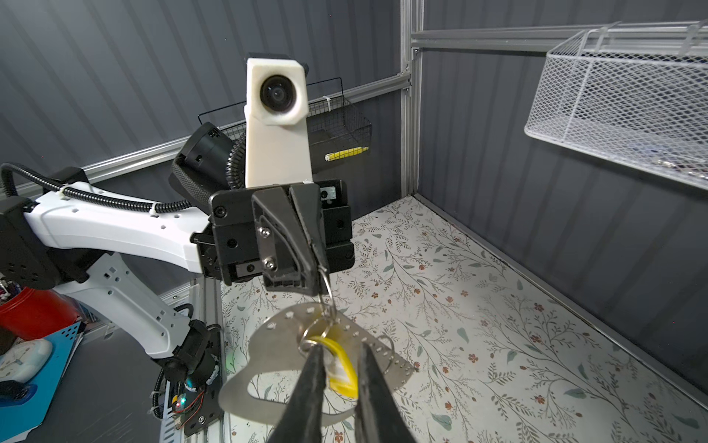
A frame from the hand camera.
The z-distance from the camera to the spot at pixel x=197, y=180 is 227 millimetres.
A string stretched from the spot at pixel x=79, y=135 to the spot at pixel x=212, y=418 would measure 599 millimetres.
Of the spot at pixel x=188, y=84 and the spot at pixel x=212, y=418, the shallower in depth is the spot at pixel x=212, y=418.
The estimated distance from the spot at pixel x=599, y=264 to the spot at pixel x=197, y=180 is 700 millimetres.
